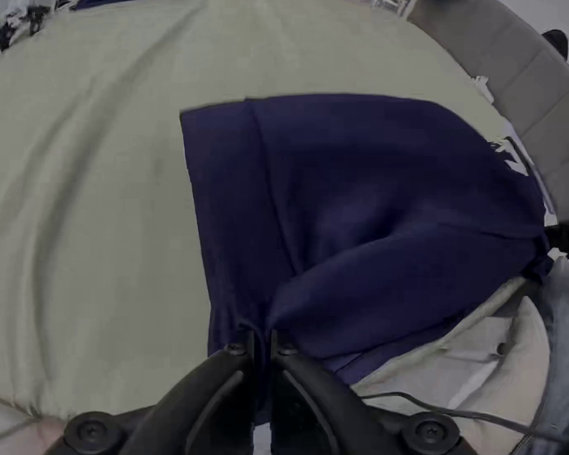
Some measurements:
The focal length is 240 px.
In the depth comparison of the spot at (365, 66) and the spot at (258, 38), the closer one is the spot at (258, 38).
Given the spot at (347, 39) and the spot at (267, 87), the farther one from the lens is the spot at (347, 39).
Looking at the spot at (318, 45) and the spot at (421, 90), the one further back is the spot at (421, 90).
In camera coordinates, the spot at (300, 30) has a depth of 299 millimetres.
